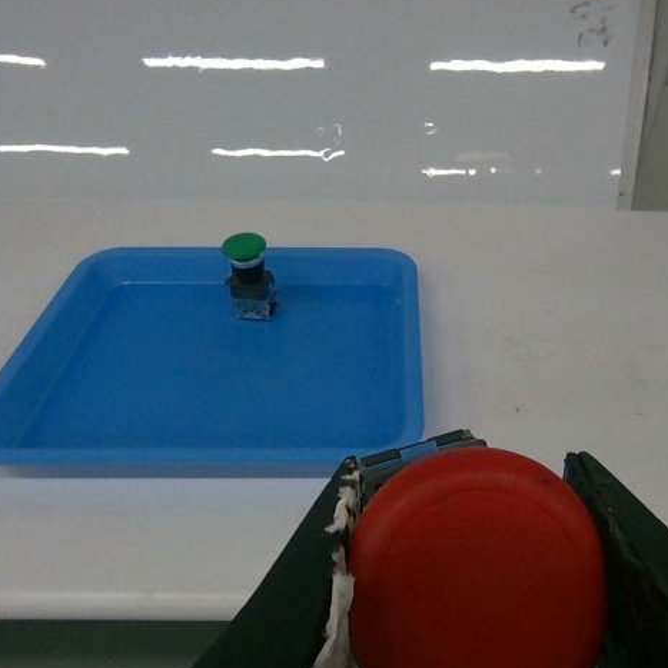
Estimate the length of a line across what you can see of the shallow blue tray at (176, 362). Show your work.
True size ≈ 31.6 cm
Endpoints: (7, 362), (421, 362)
Size in pixels = 421 - 7 = 414 px
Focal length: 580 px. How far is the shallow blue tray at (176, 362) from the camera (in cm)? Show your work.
Depth = focal length · true size / size in pixels = 580 · 31.6 / 414 = 44.3 cm
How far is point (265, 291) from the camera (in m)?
0.501
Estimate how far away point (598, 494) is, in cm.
8.4
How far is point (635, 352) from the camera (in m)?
0.518
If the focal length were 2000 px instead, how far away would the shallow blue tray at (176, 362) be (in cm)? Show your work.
Depth = focal length · true size / size in pixels = 2000 · 31.6 / 414 = 152.7 cm
